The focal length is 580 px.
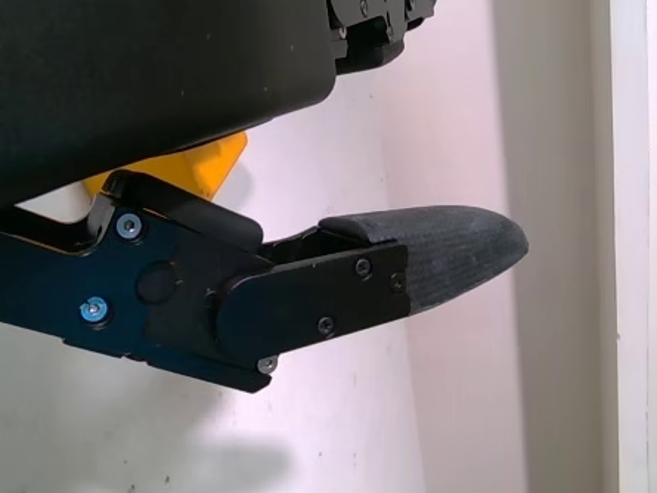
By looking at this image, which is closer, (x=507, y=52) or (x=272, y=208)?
(x=272, y=208)

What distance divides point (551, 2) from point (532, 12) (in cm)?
1.6

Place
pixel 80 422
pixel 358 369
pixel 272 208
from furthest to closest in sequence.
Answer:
pixel 358 369, pixel 272 208, pixel 80 422

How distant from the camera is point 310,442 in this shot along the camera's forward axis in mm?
382

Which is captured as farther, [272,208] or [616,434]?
[616,434]

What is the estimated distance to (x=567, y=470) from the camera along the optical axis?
23.17 inches

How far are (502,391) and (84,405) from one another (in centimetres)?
46.9

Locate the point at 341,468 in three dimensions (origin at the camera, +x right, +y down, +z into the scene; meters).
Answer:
(0.009, 0.162, 0.431)

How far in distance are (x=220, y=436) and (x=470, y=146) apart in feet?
1.151

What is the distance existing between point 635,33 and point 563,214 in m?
0.156

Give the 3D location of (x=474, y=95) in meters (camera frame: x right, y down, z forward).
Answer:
(0.127, -0.132, 0.510)

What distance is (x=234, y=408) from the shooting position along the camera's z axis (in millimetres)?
295

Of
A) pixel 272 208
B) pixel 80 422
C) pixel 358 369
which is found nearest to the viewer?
pixel 80 422

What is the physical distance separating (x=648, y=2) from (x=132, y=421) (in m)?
0.464

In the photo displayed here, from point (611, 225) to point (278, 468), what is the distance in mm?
323

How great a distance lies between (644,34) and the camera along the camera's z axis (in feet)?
1.424

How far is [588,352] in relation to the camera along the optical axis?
0.547 meters

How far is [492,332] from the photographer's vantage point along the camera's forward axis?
0.569m

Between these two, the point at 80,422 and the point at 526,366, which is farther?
the point at 526,366

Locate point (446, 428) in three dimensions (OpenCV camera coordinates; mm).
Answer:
(120, 187, 613)

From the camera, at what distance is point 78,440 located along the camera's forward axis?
0.195 meters

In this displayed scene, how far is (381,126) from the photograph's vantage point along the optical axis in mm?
542

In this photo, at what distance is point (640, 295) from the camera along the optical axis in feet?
1.590
